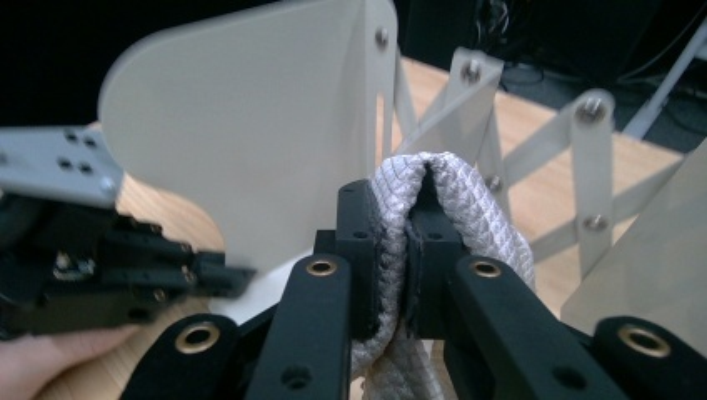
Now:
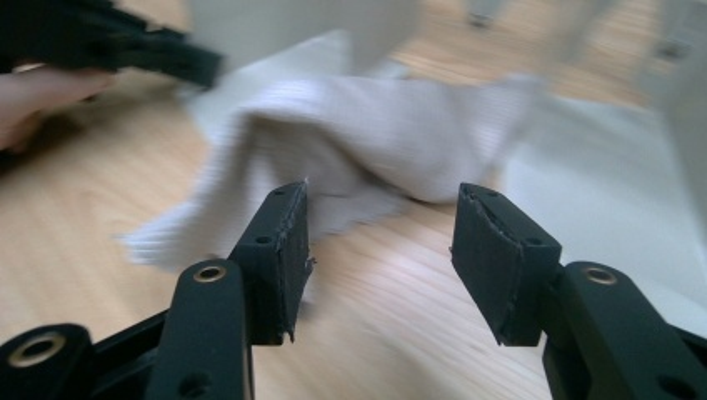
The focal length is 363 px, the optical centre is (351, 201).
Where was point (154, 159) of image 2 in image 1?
hidden
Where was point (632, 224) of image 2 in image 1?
out of view
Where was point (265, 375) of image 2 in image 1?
out of view
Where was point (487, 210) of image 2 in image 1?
on the gripper
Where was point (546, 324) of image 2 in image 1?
on the gripper
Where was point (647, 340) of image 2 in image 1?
on the gripper
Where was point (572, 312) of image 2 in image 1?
on the gripper
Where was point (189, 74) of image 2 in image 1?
[227, 285]
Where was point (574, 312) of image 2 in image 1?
on the gripper
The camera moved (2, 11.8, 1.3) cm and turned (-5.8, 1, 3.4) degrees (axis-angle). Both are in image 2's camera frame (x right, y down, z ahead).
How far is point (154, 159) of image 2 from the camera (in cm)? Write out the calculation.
In image 1: hidden, so can't triangulate
Depth ≈ 21.2 cm
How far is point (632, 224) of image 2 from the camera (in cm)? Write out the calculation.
In image 1: out of view, so can't triangulate
Depth ≈ 16.5 cm
